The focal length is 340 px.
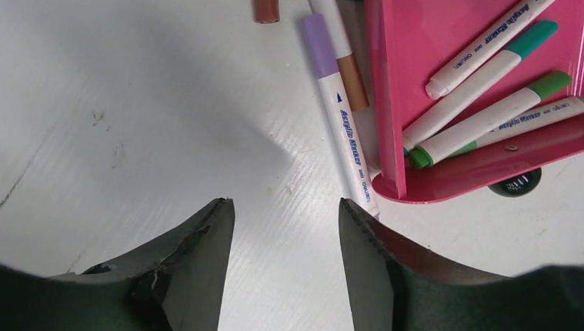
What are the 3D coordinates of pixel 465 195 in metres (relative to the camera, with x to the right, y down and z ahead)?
(0.119, 0.021, 0.229)

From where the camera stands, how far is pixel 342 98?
0.581 feet

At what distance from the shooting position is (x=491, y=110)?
7.62 inches

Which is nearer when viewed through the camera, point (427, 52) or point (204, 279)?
point (204, 279)

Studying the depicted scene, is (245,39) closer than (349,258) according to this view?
No

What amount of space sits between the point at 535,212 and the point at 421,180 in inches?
5.47

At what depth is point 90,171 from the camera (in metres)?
0.160

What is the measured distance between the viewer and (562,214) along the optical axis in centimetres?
26.2

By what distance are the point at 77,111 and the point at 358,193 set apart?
0.150 metres

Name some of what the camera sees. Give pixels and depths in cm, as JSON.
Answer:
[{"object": "brown-capped marker", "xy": [352, 80], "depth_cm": 17.8}, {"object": "purple-capped marker", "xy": [339, 123], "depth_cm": 18.0}]

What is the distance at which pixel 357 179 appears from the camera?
191 mm

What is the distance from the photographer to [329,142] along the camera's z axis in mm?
192

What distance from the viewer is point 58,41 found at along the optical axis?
0.145 meters

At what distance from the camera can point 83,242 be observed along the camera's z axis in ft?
0.543

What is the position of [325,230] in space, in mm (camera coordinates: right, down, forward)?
(20, 39, 204)

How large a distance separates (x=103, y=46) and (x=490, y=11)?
0.674 ft

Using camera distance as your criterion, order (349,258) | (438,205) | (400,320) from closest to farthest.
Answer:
(400,320) < (349,258) < (438,205)

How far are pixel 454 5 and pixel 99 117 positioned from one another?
19.3 cm
